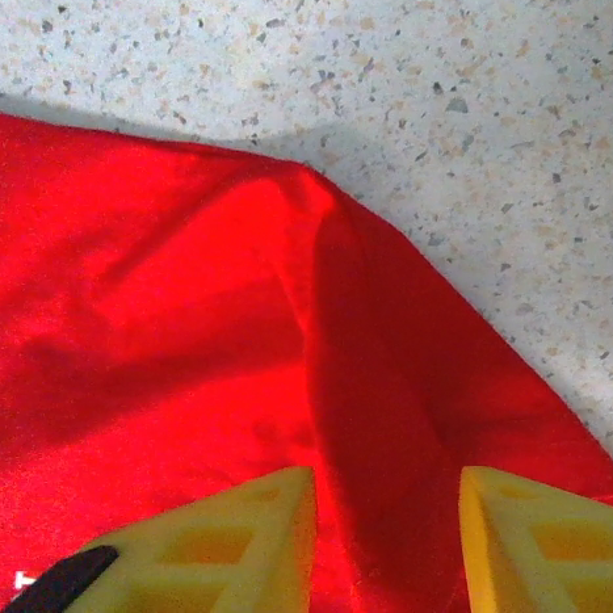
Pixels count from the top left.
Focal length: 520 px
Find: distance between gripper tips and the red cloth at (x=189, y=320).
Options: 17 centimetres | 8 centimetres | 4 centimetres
8 centimetres

